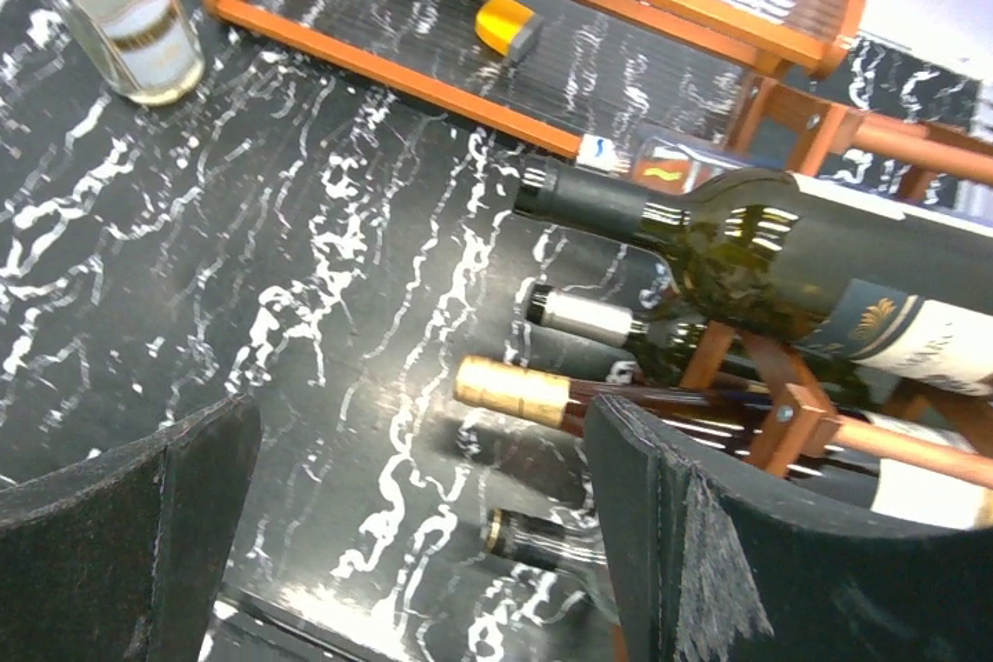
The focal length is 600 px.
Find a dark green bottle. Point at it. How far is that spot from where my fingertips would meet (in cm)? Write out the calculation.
Where the fingertips would meet: pixel (423, 408), depth ≈ 14.9 cm
Dark green bottle: pixel (846, 272), depth ≈ 24.8 cm
Ahead = object depth − fingertip depth = 24.8 − 14.9 = 9.9 cm
Right of the fingertips ≈ 17.2 cm
Down from the fingertips ≈ -4.5 cm
Total distance = √(ahead² + right² + down²) = √(9.9² + 17.2² + (-4.5)²) = 20.3 cm
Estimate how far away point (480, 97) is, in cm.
54.8
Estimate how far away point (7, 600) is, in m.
0.064
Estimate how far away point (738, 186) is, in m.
0.264
